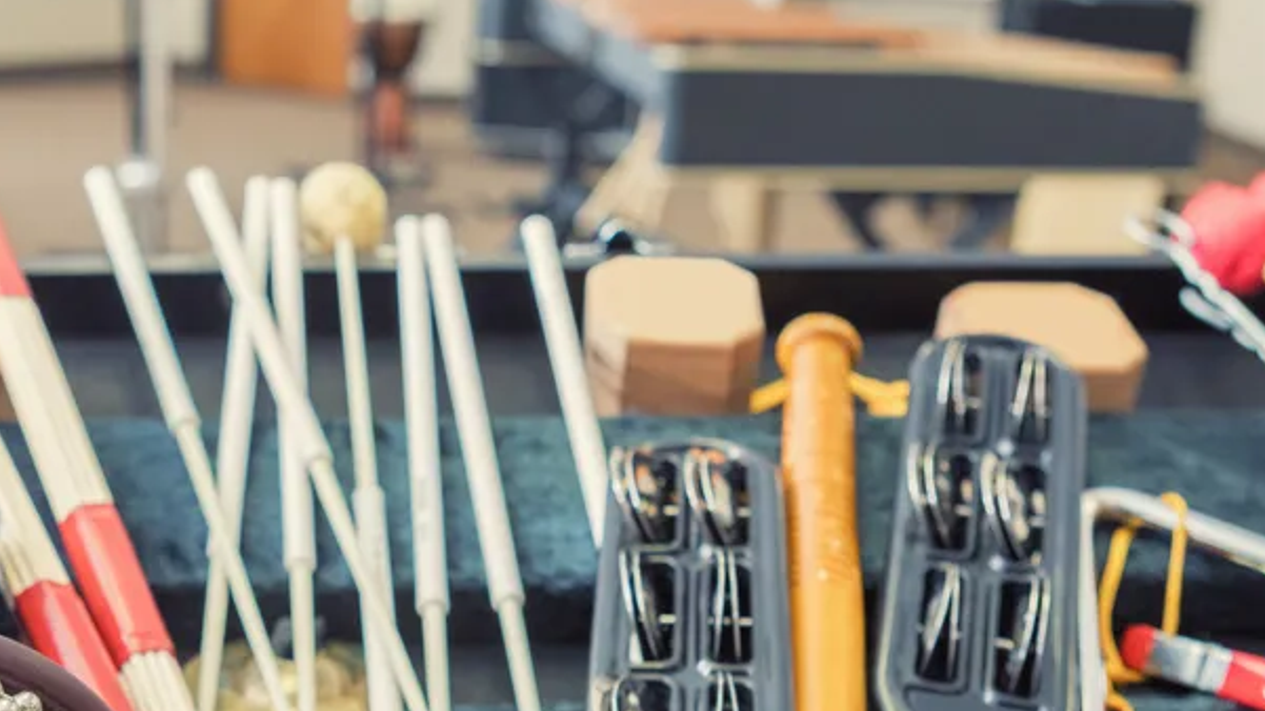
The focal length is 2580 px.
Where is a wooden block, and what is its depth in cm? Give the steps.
Pixel: (1057, 333)
Edges: (954, 289), (1143, 367)
Size in pixels = sqrt((1143 - 954)^2 + (367 - 289)^2) = 204 px
True size: about 6.0 cm
Depth = focal length * true size / size in pixels = 2580 * 6.0 / 204 = 75.9 cm
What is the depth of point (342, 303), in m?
0.789
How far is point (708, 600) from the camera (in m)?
0.603
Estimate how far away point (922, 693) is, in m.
0.602
